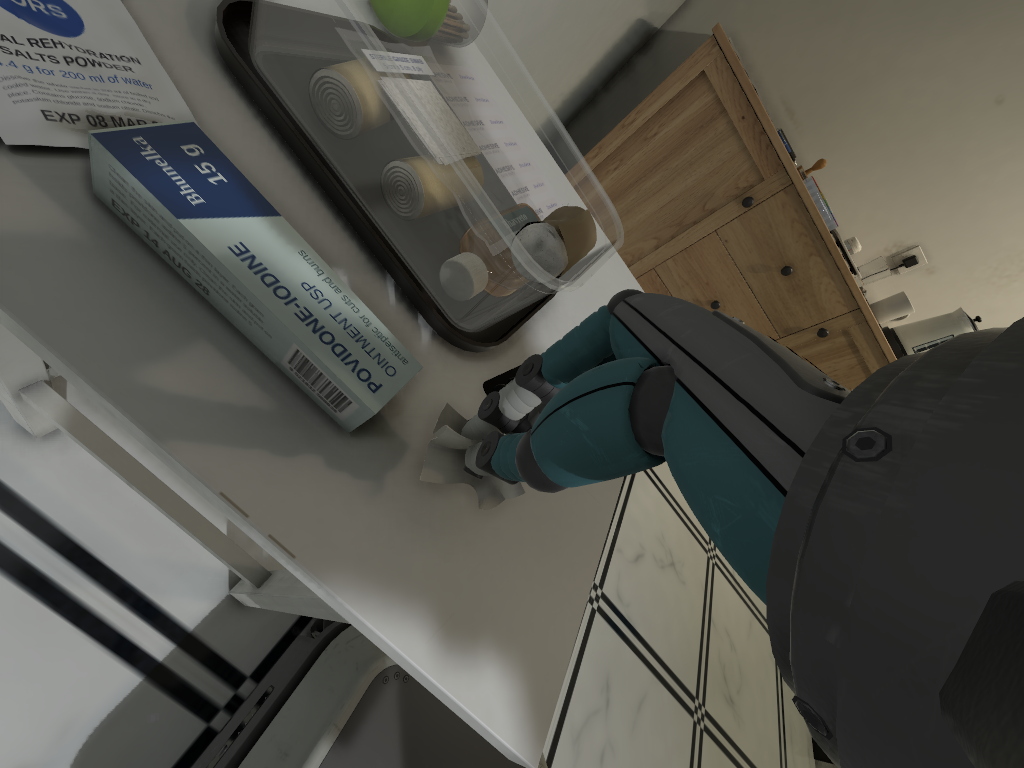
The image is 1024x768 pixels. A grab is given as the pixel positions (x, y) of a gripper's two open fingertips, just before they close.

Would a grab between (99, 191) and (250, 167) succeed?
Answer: No

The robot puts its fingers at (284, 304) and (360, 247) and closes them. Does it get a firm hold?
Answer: No

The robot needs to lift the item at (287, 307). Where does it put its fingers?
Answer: [[168, 343], [343, 268]]

